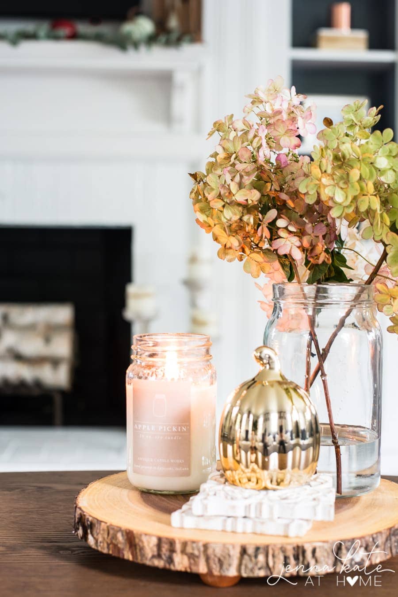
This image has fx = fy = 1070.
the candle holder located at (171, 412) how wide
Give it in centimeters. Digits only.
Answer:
7.4
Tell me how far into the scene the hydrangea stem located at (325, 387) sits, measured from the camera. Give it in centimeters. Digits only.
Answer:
90.4
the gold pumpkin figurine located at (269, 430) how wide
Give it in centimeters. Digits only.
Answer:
7.6
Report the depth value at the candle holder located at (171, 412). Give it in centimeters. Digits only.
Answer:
88.6
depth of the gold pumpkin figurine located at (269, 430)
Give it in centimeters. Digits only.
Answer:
82.7
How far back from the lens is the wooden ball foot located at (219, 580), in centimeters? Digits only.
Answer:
80.8
